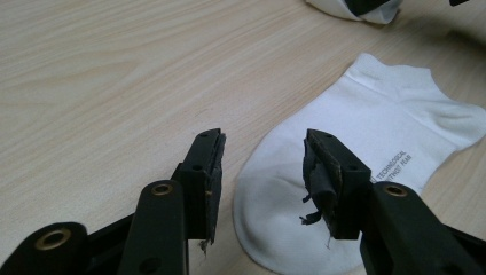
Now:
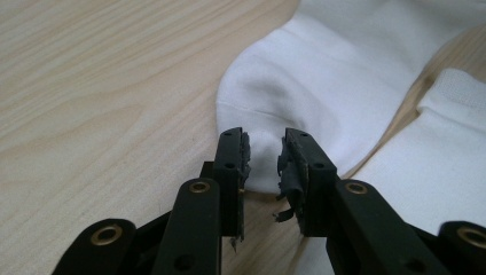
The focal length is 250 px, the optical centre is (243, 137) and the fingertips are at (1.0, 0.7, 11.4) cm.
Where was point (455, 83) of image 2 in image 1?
[365, 62]
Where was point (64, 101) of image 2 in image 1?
[74, 54]
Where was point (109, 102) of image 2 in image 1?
[110, 58]
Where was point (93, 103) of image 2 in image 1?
[97, 58]
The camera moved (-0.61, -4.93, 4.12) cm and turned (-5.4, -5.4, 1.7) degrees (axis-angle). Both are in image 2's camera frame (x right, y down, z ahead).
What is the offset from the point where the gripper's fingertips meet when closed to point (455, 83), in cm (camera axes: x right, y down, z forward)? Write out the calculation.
Match in image 1: (365, 62)
Lens distortion: small
Without the rotation = (365, 62) rotated by (5.4, 5.4, -1.7) degrees = (398, 26)
Parallax in x = 398 - 455 = -57 px
Pixels from centre = 398 - 243 = 155 px
Depth = (focal length · move right - pixels from centre · move ahead) / parallax = (250 · (-0.61) - 155 · 4.12) / (-57) = (-152.5 - 638.6) / (-57) = -791.1 / (-57) = 13.9 cm
Right of the camera ≈ 12.0 cm
Down from the camera ≈ -3.1 cm
From the fingertips = (right, down, depth) - fingertips = (12.0, -3.1, 13.9) - (1.0, 0.7, 11.4) = (11.0, -3.8, 2.5) cm
Would closing now pinch that exact spot? no
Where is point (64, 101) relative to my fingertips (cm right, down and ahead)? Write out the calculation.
Match in image 1: (74, 54)
Lens distortion: small
Without the rotation = (74, 54) rotated by (5.4, 5.4, -1.7) degrees = (99, 37)
Parallax in y = 37 - 101 = -64 px
Pixels from centre = 37 - 137 = -100 px
Depth = (focal length · move down - pixels from centre · move ahead) / parallax = (250 · (-4.93) - (-100) · 4.12) / (-64) = (-1232.5 - (-412)) / (-64) = -820.5 / (-64) = 12.8 cm
Right of the camera = (x - centre x) · depth / focal length = (64 - 243) · 12.8 / 250 = -9.2 cm
Down from the camera = (y - centre y) · depth / focal length = (101 - 137) · 12.8 / 250 = -1.8 cm
From the fingertips = (right, down, depth) - fingertips = (-9.2, -1.8, 12.8) - (1.0, 0.7, 11.4) = (-10.2, -2.5, 1.4) cm
Would closing now pinch that exact spot? no
